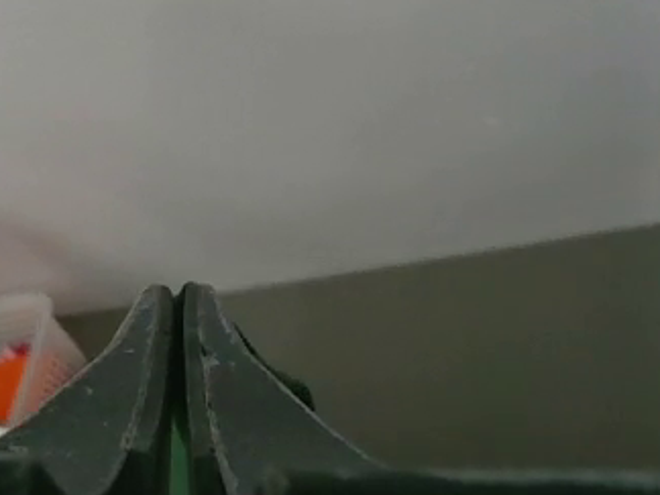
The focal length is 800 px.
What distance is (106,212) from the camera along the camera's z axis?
0.784 meters

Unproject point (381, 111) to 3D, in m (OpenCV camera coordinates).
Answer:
(0.037, -0.101, 0.597)

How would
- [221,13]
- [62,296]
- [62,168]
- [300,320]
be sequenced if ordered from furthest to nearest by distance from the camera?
1. [62,296]
2. [300,320]
3. [62,168]
4. [221,13]

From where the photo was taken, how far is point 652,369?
621 millimetres

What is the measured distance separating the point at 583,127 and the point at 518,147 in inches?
1.91

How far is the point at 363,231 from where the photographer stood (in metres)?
0.757

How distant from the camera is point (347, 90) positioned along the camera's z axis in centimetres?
57.9

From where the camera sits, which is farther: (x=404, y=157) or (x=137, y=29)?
(x=404, y=157)

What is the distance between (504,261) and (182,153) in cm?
29.3

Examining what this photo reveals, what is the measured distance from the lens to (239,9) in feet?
1.690

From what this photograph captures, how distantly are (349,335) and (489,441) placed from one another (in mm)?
170

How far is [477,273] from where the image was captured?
2.401 ft

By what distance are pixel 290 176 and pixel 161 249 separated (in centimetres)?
21.8

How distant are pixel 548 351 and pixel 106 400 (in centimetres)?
61.5

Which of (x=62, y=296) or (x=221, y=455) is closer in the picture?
(x=221, y=455)

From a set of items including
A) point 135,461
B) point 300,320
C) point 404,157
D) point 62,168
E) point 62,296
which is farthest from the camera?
point 62,296

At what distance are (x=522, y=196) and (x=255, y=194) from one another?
0.225 m

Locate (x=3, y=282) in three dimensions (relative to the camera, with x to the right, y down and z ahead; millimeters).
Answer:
(-413, 46, 971)

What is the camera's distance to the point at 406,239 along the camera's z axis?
759 mm

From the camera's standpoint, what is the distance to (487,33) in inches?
20.34

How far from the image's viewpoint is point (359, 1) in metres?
0.500

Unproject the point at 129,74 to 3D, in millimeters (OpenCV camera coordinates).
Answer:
(-152, -131, 585)

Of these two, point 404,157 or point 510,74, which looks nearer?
point 510,74
